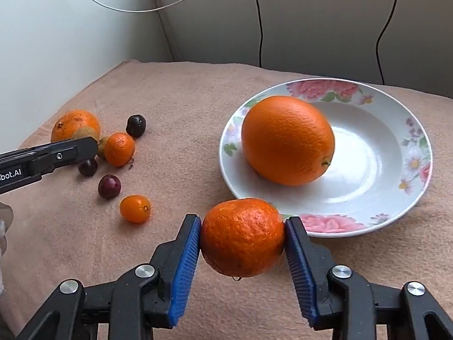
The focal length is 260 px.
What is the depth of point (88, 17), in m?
0.386
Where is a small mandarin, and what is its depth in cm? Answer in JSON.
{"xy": [243, 243], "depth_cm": 9.9}
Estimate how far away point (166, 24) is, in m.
0.561
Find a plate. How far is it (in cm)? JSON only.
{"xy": [385, 215], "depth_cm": 14.4}
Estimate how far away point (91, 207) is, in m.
0.227
